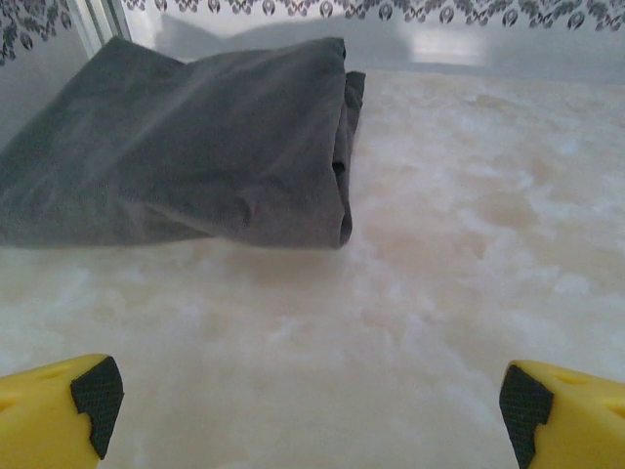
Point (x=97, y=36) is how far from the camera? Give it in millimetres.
About 416 millimetres from the camera.
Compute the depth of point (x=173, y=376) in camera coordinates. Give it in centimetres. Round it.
Point (x=173, y=376) sits about 17 centimetres away.
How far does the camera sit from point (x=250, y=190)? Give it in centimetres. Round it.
20 centimetres.
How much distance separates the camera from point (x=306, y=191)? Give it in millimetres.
Around 186 millimetres.
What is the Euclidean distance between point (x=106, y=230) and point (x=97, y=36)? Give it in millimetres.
328 millimetres or so.
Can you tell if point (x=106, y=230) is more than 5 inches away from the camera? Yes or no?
yes
